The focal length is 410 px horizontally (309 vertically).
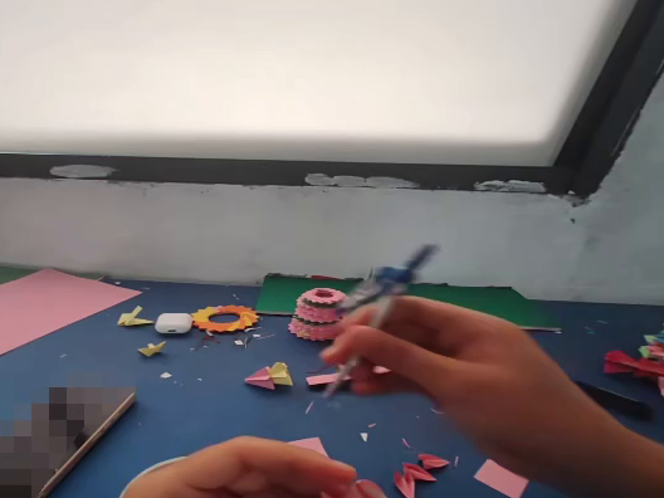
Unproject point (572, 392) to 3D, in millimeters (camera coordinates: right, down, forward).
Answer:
(90, 73, 162)

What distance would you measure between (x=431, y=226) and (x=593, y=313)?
29.2 cm

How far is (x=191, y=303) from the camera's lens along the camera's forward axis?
0.541 metres

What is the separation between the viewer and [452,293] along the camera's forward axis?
68.4 cm

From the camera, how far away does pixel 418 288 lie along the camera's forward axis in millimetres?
682

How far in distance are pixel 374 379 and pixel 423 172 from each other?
1.611 ft

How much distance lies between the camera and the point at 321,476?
0.393 ft

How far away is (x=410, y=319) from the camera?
0.198 m

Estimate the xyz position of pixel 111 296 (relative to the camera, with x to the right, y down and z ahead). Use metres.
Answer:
(-0.322, 0.086, 0.548)

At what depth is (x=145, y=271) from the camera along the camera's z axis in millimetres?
647

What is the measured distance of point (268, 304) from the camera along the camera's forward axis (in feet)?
1.841

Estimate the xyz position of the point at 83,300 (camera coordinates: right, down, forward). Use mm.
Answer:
(-351, 91, 522)

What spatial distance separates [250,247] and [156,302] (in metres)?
0.189

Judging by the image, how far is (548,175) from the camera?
2.141 feet

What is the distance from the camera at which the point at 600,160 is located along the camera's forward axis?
640 millimetres
